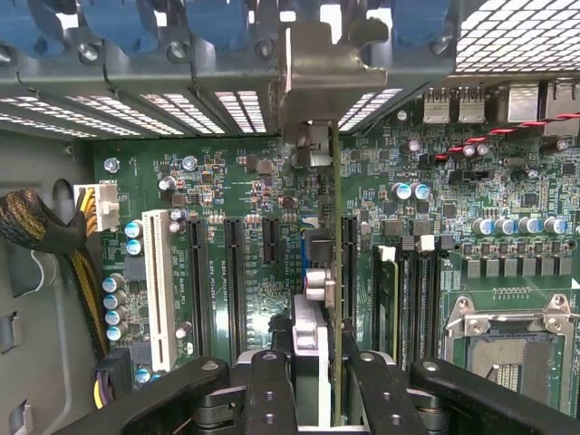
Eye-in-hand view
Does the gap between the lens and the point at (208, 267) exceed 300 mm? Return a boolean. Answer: false
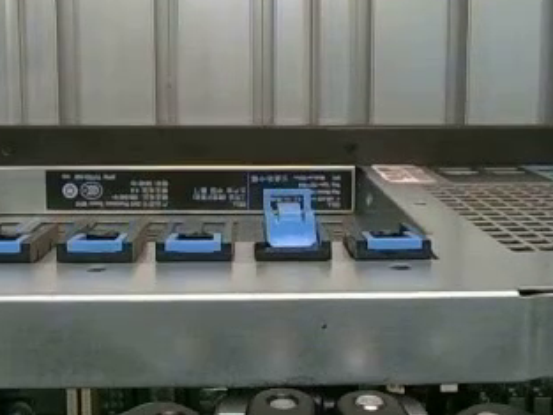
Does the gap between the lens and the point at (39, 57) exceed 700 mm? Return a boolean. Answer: false
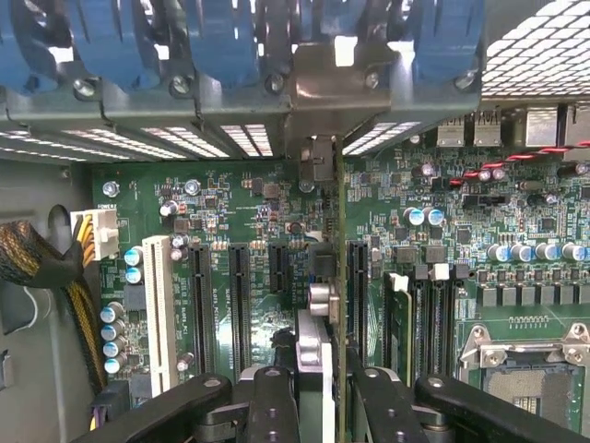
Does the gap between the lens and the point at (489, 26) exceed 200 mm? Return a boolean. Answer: false
